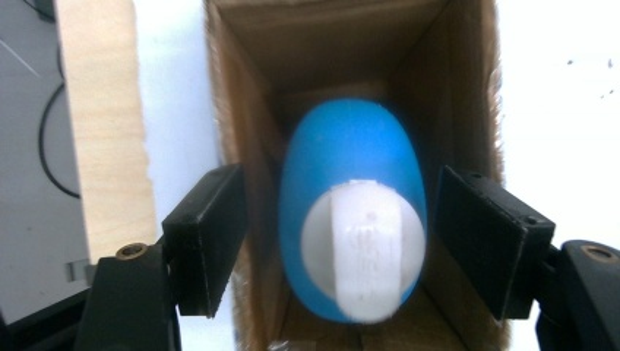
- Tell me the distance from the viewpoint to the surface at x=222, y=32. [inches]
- 4.6 inches, roughly.
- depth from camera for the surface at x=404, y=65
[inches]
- Roughly 7.7 inches from the viewpoint.
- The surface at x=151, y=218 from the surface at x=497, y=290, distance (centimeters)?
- About 29.9 centimeters.
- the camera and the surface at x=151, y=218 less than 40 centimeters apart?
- Yes.
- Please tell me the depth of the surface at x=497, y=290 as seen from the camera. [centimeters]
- The depth is 7.3 centimeters.
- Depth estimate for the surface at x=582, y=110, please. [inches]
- The surface at x=582, y=110 sits about 10.4 inches away.
